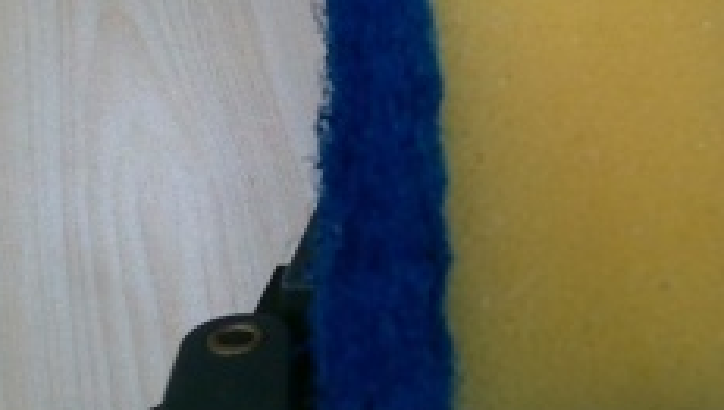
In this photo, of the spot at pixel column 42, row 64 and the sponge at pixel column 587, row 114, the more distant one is the spot at pixel column 42, row 64.
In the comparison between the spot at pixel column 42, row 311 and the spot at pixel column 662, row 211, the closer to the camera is the spot at pixel column 662, row 211.
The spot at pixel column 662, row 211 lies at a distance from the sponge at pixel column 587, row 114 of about 1.1 cm.
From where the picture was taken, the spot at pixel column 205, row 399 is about 7.1 cm away.
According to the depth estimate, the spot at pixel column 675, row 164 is 6.1 cm from the camera.
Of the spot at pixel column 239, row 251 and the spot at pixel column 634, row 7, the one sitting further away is the spot at pixel column 239, row 251.
